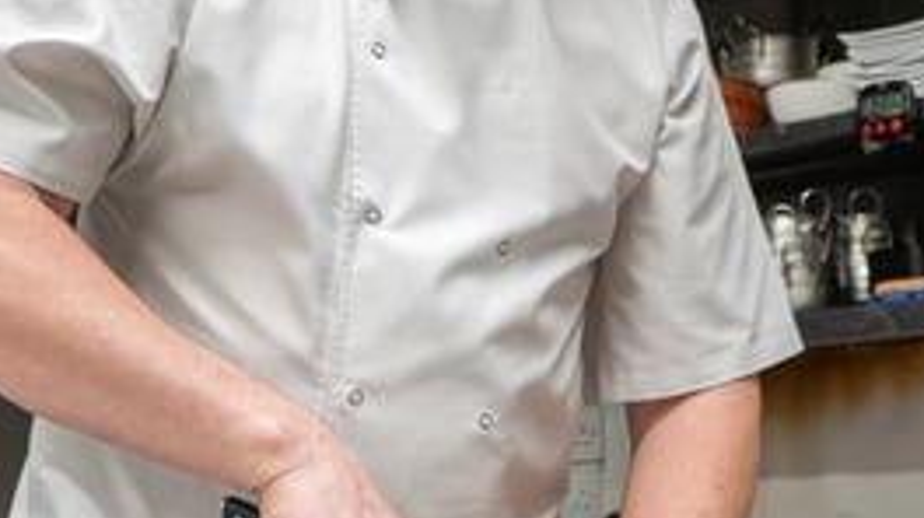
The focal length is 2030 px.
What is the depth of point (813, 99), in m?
2.760
